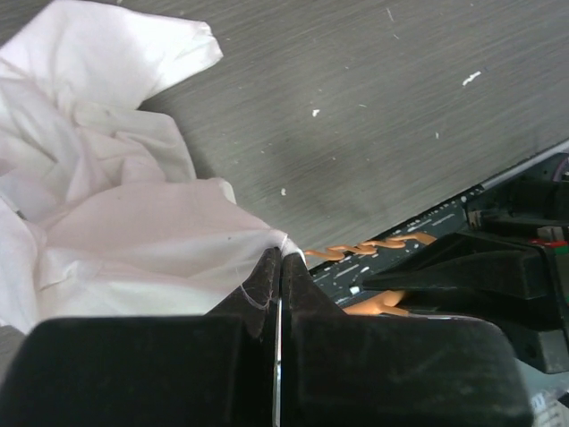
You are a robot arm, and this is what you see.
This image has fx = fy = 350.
From the camera, how far is pixel (137, 174)?
[A] 31.5 inches [B] 14.5 inches
[B]
For my depth test, please say which of pixel (322, 213) and pixel (242, 43) is the farther object.
[A] pixel (242, 43) [B] pixel (322, 213)
[B]
Which is closer to the camera if you compare pixel (424, 72) and pixel (250, 18)?
[A] pixel (250, 18) [B] pixel (424, 72)
[A]
Check whether the distance from the camera to pixel (284, 39) is below 20 inches.
[A] No [B] Yes
[B]
What's the length of the vector from pixel (137, 174) to pixel (322, 213)?
[A] 14.9 inches [B] 3.6 inches [C] 5.7 inches [D] 9.2 inches
[D]
What's the distance to pixel (145, 142) from the camera position?
[A] 29.9 inches [B] 7.5 inches [C] 15.0 inches
[C]
